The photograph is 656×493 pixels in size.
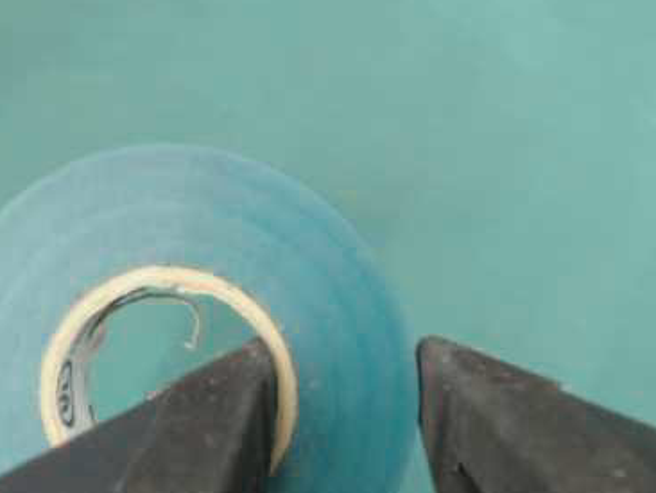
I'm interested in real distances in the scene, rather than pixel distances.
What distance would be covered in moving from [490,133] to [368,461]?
0.143 m

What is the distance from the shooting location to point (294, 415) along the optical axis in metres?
0.143

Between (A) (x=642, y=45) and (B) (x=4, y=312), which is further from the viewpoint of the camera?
(A) (x=642, y=45)

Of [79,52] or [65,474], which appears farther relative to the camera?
[79,52]

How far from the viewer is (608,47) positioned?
29.3 centimetres

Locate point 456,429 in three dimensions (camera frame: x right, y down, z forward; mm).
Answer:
(13, 19, 122)

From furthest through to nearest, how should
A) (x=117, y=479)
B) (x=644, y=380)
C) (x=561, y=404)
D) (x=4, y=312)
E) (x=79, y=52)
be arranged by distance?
(x=644, y=380) → (x=79, y=52) → (x=4, y=312) → (x=561, y=404) → (x=117, y=479)

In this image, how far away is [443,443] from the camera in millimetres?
129

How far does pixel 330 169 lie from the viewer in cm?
25.9

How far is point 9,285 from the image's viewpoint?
146 millimetres

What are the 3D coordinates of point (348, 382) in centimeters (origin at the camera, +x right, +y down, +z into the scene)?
(0.3, 1.7, 14.5)

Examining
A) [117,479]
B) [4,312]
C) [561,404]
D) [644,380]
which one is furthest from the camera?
[644,380]

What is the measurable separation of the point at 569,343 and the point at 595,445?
16.9 cm

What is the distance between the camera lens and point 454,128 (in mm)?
272

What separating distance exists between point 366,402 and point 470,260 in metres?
0.123

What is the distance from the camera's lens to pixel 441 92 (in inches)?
10.77

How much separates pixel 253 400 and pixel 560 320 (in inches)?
6.34

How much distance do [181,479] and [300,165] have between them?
167 mm

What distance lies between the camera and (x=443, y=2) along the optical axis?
0.919 feet

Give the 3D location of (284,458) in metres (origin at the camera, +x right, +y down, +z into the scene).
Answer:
(-0.005, 0.026, 0.143)

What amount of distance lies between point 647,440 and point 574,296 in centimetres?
17.0

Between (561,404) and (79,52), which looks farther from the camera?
(79,52)

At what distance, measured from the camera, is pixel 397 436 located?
5.80 inches
